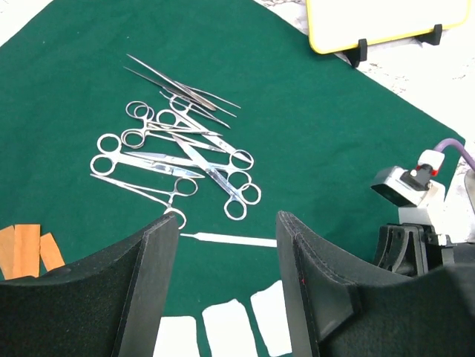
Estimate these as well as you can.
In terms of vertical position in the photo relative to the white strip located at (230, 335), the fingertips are further up.
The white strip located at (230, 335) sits 9 in from the gripper's fingertips.
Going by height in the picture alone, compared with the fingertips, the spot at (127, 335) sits lower.
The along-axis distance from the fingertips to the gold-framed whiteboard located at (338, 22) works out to 14 in.
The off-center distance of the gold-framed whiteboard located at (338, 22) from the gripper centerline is 6 in to the right.
